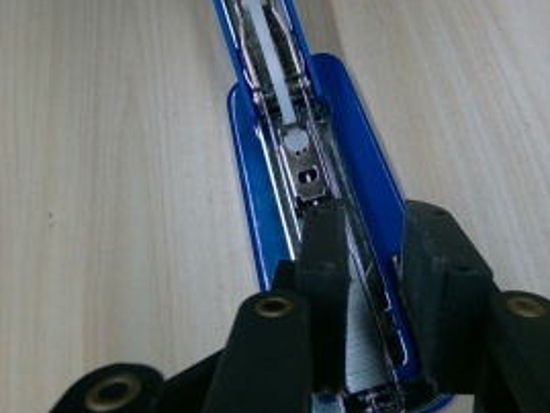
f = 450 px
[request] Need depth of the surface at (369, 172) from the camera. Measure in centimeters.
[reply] 15.4 centimeters
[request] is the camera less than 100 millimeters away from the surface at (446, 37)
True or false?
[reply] False
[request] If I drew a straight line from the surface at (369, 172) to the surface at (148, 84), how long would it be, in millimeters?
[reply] 107 millimeters
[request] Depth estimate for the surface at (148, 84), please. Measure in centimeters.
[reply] 20.2 centimeters
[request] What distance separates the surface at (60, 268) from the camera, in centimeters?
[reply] 18.8 centimeters
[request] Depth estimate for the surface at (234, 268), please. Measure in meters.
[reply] 0.168 meters
